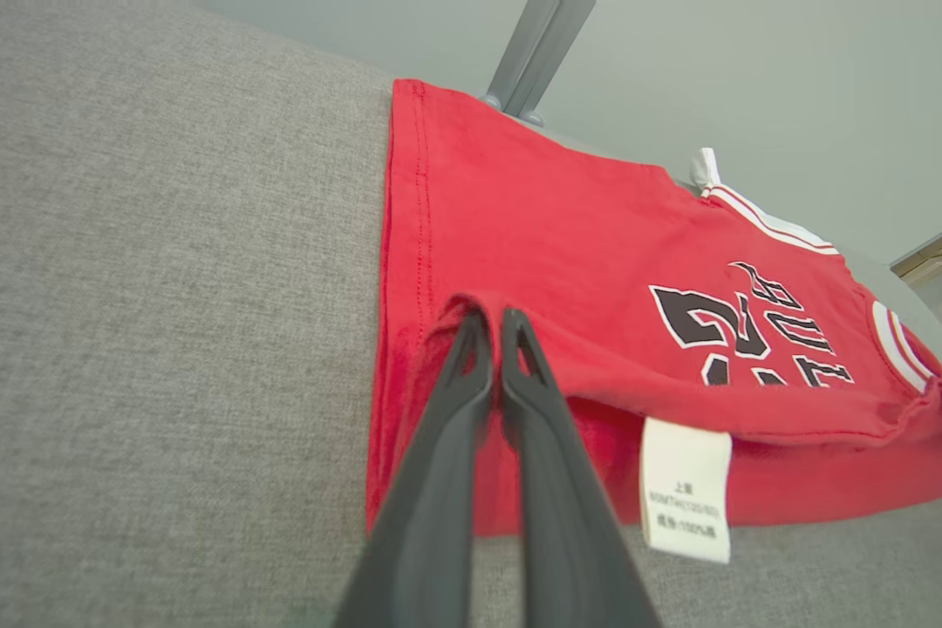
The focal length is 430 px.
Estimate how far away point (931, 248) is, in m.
0.922
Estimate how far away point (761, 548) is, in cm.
16.6
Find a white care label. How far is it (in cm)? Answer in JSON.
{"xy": [684, 488], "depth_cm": 10.8}
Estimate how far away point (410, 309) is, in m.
0.155
